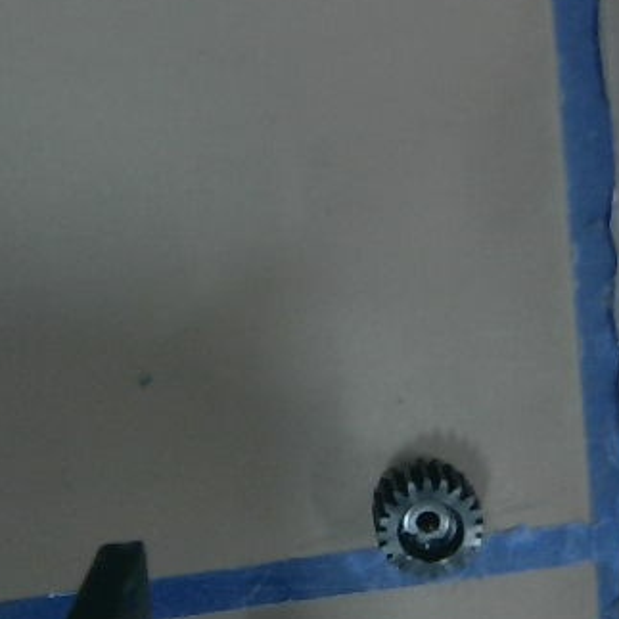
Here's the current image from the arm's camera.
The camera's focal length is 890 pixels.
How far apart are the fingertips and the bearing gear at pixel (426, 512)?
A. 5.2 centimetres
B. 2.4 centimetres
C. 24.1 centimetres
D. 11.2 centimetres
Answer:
B.
